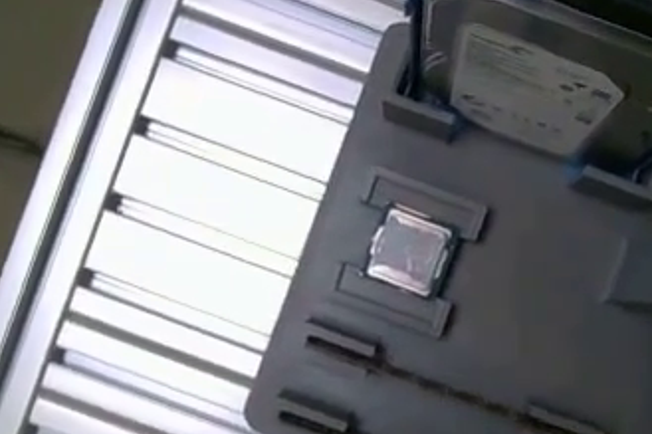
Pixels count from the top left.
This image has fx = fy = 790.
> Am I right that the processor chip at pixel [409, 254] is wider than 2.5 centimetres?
Yes.
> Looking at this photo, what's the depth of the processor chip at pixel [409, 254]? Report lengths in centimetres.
35.9
